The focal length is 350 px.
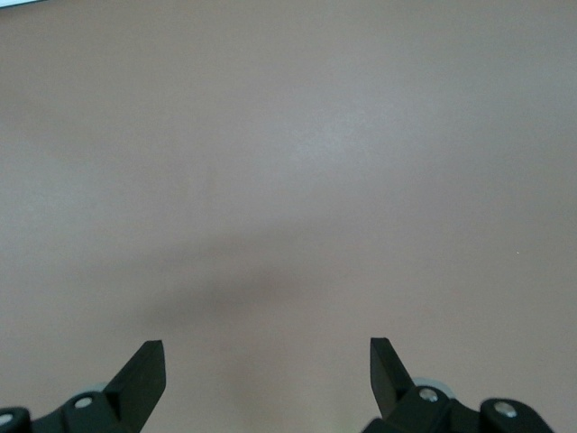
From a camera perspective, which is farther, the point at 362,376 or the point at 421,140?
the point at 362,376

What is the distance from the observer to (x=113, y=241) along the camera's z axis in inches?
25.00

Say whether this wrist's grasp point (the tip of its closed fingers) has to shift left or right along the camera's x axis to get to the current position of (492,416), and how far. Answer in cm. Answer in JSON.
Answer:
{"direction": "right", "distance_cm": 6.6}

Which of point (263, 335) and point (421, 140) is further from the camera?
point (263, 335)

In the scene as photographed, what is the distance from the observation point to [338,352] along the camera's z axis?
2.157 ft

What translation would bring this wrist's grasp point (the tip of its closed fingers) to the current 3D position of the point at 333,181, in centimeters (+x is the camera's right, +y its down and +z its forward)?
(8.6, -12.4, 45.9)

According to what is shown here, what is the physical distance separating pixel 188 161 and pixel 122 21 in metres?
0.263

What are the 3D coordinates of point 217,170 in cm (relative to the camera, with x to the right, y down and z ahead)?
(-13.0, -8.4, 62.2)

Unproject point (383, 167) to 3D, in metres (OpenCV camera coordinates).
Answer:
(0.165, -0.090, 0.619)

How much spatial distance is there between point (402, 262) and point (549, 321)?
0.305 metres

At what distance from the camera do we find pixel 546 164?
0.617 metres

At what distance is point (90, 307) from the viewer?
25.47 inches

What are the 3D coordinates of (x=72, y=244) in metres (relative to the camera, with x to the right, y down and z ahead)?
(-0.400, 0.048, 0.635)

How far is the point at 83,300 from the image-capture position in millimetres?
646

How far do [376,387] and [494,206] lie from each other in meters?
0.599

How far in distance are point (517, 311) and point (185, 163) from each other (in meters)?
0.672

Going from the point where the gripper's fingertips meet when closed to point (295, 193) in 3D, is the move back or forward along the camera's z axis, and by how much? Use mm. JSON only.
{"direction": "forward", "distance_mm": 462}

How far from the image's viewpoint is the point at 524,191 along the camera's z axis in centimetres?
62.3

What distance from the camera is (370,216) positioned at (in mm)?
629

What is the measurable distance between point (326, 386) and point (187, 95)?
0.595m

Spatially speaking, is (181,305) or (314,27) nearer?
(314,27)

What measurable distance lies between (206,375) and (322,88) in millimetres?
570

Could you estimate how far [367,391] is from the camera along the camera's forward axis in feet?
2.185

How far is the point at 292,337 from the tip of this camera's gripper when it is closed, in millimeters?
518

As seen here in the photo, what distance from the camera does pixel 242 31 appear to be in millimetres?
595
